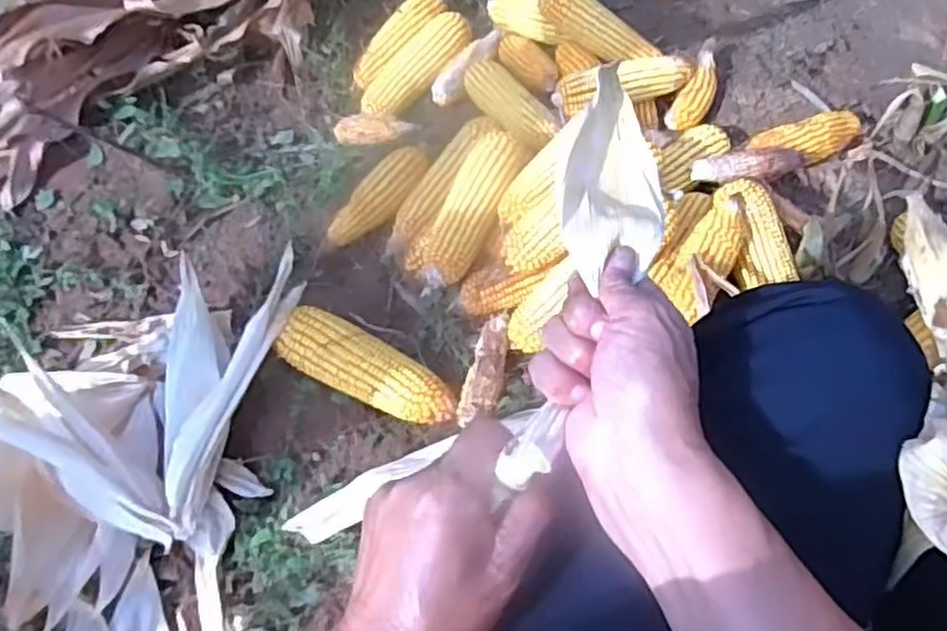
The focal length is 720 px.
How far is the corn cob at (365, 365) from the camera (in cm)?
73.3
